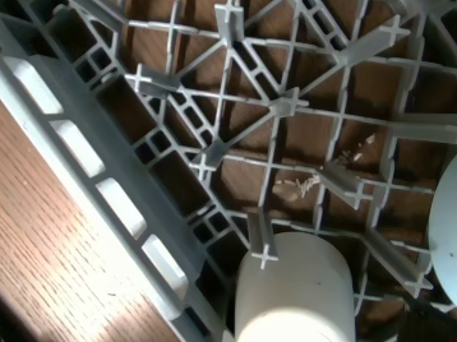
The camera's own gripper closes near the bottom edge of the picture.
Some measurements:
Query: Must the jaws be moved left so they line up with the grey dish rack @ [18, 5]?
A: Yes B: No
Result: A
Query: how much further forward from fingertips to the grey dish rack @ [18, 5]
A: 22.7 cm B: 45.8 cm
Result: A
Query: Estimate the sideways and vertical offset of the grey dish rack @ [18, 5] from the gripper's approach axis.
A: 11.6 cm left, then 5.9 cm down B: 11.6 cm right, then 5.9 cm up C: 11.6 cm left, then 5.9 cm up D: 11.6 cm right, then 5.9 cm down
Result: C
